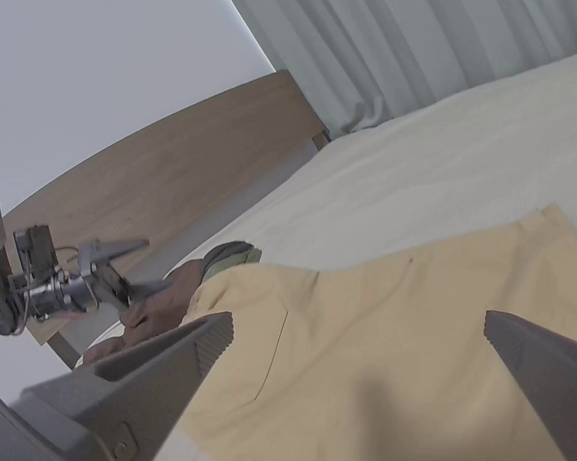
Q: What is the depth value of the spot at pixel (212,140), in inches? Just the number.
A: 43.0
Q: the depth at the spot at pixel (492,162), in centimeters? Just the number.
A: 31.2
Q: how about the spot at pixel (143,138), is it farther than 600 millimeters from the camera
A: Yes.
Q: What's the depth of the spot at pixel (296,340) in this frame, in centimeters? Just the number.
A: 25.2
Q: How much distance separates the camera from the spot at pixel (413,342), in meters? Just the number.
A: 0.183
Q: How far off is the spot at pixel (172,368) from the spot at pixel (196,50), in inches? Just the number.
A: 55.7
